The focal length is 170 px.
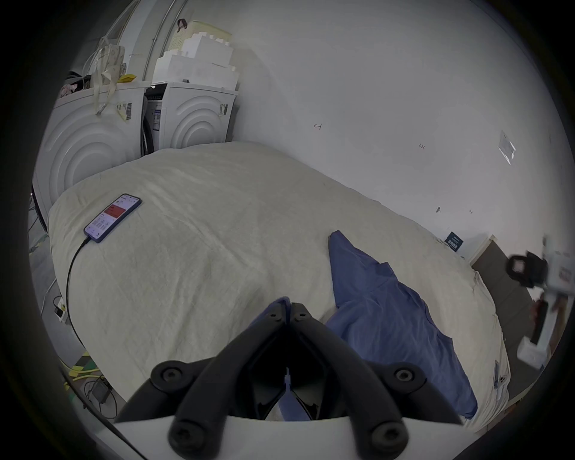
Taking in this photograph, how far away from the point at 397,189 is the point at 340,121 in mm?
562

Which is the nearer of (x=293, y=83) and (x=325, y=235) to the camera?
(x=325, y=235)

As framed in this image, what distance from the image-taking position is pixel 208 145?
721 millimetres

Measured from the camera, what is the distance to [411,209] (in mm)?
946

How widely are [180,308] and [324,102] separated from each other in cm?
118.3

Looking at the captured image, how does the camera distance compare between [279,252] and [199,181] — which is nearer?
[279,252]

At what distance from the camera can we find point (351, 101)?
30.97 inches

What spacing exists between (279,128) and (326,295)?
1109 millimetres

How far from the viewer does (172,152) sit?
550 millimetres

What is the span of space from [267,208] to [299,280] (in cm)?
22.8

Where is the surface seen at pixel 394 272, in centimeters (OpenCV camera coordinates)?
(31.6, 12.5, 43.0)

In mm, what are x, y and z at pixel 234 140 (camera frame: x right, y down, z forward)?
(-430, -721, 1193)

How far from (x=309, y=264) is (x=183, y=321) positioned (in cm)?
26.4

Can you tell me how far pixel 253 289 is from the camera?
0.896ft

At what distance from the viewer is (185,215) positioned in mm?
345

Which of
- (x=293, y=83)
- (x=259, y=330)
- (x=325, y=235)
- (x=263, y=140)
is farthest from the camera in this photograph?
(x=263, y=140)

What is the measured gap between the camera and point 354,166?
97.8 centimetres

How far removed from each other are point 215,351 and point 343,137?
1140 mm

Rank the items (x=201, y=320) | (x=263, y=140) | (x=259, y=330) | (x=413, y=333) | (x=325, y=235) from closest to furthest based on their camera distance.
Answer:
(x=259, y=330) → (x=201, y=320) → (x=413, y=333) → (x=325, y=235) → (x=263, y=140)

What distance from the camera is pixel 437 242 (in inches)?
32.89

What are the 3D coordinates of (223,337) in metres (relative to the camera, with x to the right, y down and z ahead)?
(-0.090, 0.150, 0.197)

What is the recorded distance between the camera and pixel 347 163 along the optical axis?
3.239 ft

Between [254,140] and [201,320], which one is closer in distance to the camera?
[201,320]
